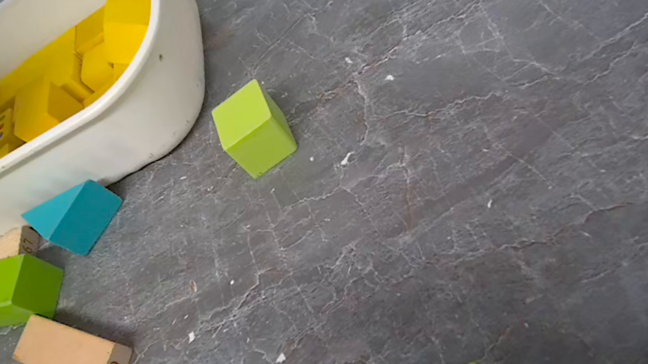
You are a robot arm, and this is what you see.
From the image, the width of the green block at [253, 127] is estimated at 0.033 m.
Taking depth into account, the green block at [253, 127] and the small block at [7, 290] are 0.170 m apart.
